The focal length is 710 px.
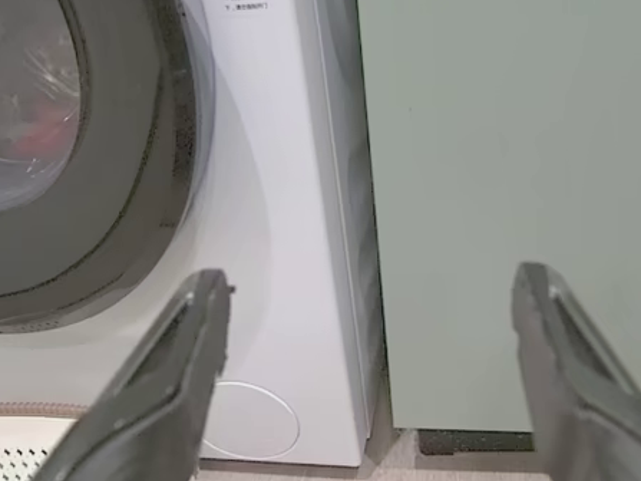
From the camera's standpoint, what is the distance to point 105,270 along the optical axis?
571 millimetres

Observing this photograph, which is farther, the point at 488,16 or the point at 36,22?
the point at 36,22

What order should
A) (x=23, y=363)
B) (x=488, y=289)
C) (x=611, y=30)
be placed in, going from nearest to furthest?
(x=611, y=30), (x=488, y=289), (x=23, y=363)

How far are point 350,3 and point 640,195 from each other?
25.2 centimetres

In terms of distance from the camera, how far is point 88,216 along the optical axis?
0.555 meters

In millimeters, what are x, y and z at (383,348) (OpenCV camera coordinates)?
(67, 112, 740)

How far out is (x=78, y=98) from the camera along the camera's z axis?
548 millimetres

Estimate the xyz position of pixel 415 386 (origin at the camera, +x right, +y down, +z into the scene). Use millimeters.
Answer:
(86, 133, 645)

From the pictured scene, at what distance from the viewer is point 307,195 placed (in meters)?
0.538

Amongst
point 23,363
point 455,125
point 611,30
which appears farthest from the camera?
point 23,363

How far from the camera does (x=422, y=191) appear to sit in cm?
52.5

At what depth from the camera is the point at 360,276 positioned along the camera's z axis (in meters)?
0.637

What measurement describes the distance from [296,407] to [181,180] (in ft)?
0.898

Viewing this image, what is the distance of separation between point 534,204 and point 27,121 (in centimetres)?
40.9

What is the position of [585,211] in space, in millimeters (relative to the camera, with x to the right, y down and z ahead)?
(199, -20, 514)

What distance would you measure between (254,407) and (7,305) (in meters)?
0.239

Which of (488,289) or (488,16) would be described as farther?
(488,289)

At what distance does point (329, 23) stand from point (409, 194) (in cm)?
14.1

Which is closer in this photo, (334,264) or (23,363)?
(334,264)

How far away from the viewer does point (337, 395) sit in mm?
663

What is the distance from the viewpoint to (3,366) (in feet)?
2.370

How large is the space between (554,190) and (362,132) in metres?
0.154

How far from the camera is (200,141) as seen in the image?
1.653 ft
